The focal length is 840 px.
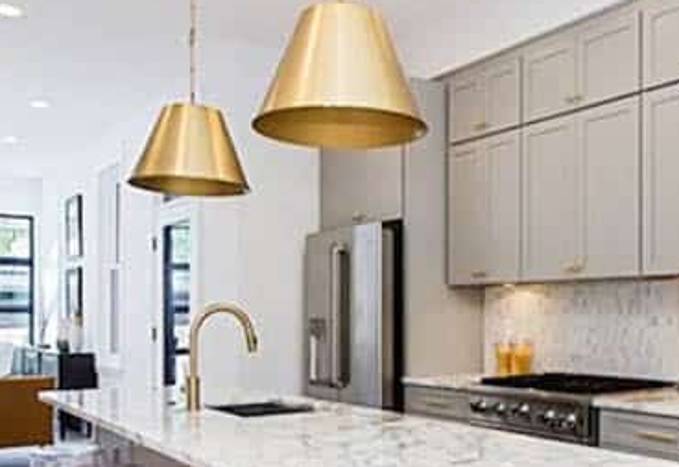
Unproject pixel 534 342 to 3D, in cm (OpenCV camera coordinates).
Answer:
(109, 62, 463)

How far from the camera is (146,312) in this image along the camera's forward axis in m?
7.44

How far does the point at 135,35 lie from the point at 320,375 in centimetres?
244

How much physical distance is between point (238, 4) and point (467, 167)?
62.1 inches

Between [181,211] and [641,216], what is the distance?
12.7ft

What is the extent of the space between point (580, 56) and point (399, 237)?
4.51 feet

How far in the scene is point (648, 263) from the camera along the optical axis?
363 cm

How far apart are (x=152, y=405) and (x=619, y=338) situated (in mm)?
2342

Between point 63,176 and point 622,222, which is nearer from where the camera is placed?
point 622,222

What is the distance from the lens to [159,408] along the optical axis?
310 centimetres

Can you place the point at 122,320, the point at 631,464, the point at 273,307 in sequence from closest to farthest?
the point at 631,464
the point at 273,307
the point at 122,320

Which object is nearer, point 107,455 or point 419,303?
point 107,455

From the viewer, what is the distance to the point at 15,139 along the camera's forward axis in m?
9.01

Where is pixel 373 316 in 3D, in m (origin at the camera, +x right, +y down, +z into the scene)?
(0.19, 0.48, 4.72)

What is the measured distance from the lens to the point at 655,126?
3665 millimetres

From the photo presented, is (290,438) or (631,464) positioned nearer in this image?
(631,464)

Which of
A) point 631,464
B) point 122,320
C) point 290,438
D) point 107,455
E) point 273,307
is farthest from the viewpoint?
point 122,320

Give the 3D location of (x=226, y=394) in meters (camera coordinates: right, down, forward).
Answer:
(-0.51, 0.73, 3.71)

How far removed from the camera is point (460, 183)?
15.8ft

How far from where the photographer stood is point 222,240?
19.0 feet

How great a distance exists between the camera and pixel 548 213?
417cm

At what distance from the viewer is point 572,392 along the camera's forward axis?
3748 millimetres

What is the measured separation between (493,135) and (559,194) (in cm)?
63
